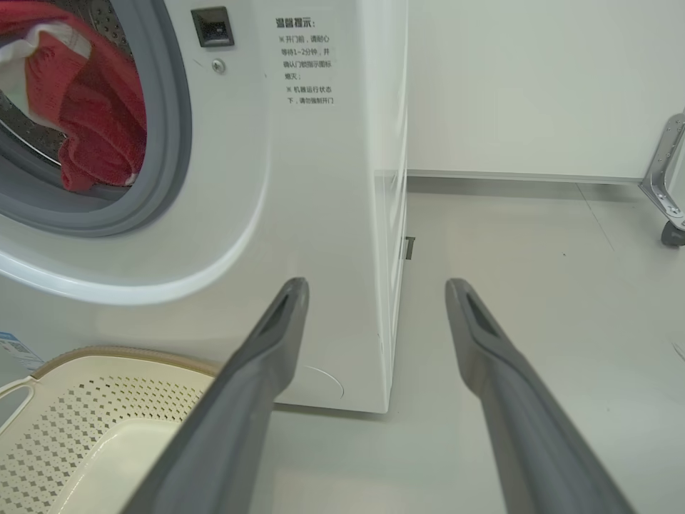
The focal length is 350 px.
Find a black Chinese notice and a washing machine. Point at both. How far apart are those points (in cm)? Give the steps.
Black Chinese notice: at (304, 41), depth ~ 19.4 cm
Washing machine: at (149, 265), depth ~ 35.0 cm
Difference in the image plane ~ 21.6 cm
Depth difference = 35.0 - 19.4 = 15.6 cm
Total distance = sqrt(difference in the image plane**2 + depth difference**2) = sqrt(21.6**2 + 15.6**2) = 26.6 cm
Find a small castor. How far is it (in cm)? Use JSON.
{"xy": [675, 238], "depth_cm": 69.7}
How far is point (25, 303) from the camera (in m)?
0.399
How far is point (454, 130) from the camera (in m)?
0.781
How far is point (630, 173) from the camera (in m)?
0.783
